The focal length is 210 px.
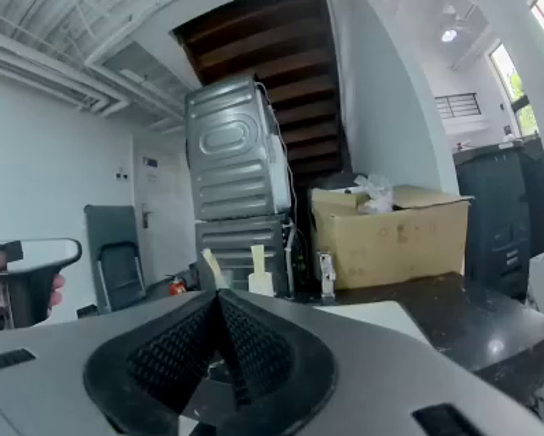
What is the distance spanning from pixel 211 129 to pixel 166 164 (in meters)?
2.156

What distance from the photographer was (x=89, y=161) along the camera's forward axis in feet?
5.268

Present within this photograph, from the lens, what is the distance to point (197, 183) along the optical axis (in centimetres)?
112.9

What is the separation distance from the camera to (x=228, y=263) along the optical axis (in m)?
1.128

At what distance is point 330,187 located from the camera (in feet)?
5.237

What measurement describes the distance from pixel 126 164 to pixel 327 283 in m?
2.565

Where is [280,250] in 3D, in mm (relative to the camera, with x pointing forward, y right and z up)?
(1075, 47, -167)

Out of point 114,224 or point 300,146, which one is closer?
point 114,224

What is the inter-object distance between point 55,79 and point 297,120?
244.5cm

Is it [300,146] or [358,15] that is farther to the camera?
[300,146]

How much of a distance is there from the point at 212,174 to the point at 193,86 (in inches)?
58.86

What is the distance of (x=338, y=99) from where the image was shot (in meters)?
1.873

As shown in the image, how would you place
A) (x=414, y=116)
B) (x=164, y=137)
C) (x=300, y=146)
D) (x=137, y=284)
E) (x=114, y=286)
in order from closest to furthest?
(x=414, y=116), (x=114, y=286), (x=137, y=284), (x=300, y=146), (x=164, y=137)

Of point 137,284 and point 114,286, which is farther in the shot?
point 137,284

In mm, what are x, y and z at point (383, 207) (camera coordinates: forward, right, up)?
(795, 437, 33)

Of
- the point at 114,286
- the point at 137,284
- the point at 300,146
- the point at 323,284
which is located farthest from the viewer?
the point at 300,146

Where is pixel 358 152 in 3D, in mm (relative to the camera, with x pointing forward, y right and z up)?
(2140, 950, 673)

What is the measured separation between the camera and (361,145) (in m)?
1.980

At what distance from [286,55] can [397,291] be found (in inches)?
76.53

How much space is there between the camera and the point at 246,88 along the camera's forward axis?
3.398ft

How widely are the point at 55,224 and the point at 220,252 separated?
5.431 ft

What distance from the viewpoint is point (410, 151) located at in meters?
1.085

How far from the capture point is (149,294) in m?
2.142
